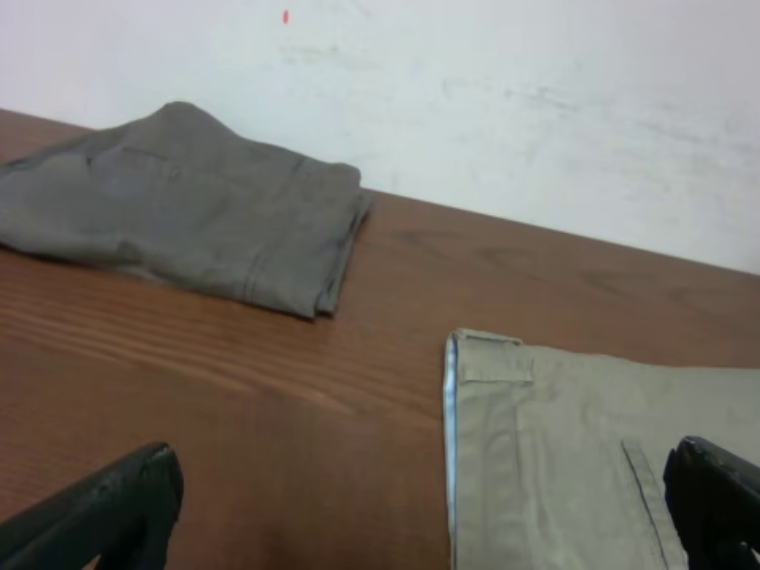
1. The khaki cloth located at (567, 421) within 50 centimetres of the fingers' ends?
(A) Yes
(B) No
A
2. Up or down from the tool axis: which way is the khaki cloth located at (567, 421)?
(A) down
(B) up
A
